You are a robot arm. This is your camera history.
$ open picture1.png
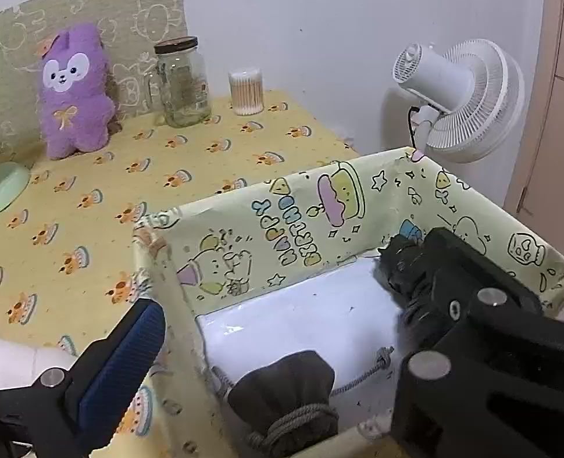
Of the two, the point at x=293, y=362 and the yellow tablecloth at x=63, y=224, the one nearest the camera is the point at x=293, y=362.
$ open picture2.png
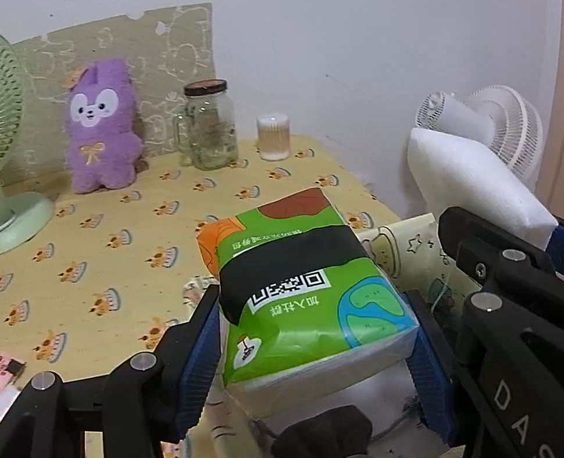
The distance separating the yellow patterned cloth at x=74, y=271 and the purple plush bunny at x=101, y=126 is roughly 256 millimetres.
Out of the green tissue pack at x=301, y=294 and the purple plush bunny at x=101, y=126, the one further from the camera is the purple plush bunny.
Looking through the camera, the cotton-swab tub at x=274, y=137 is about 592 millimetres away.
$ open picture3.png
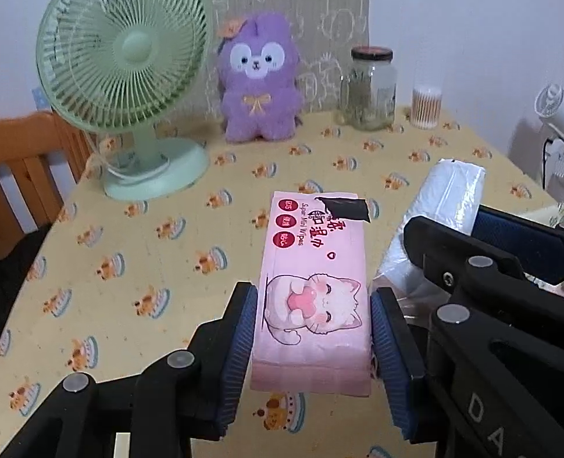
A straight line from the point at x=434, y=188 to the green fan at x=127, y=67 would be 338 millimetres long.
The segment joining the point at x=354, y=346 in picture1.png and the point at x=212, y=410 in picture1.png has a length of 109 millimetres.
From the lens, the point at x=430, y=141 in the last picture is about 561 millimetres away.
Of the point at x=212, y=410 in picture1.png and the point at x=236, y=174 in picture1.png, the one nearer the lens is the point at x=212, y=410 in picture1.png.
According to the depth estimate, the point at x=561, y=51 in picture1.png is 739 millimetres from the camera.
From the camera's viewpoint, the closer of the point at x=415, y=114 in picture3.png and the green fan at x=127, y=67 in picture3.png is the green fan at x=127, y=67 in picture3.png.
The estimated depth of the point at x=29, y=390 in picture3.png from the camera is 245 millimetres.
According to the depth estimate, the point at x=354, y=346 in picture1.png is 225 millimetres from the camera.
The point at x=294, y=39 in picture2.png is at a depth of 628 millimetres.
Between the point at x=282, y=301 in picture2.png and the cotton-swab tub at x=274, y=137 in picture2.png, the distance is 527 millimetres.
